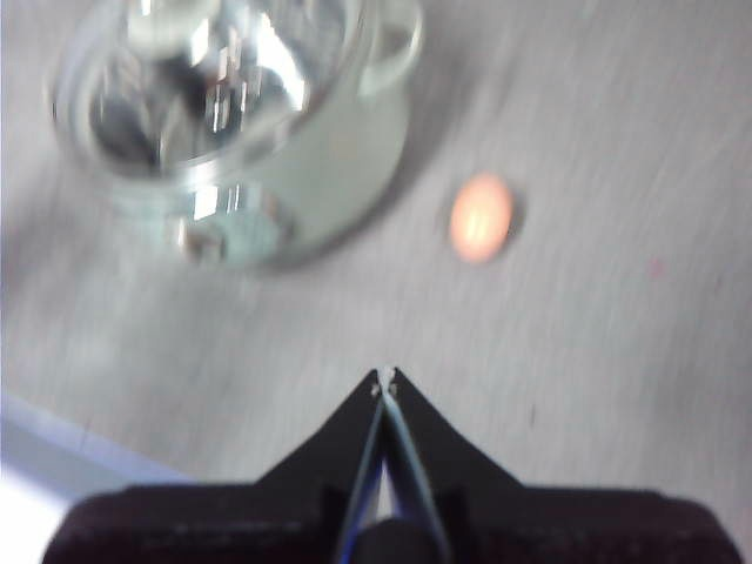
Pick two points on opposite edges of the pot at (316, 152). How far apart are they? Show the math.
Physical span ≈ 25.2 cm
Opposite edges: (55, 134), (407, 134)
Apparent span = 407 - 55 = 352 px
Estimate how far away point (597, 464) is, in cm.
32.5
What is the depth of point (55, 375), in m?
0.458
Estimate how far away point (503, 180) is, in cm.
42.0
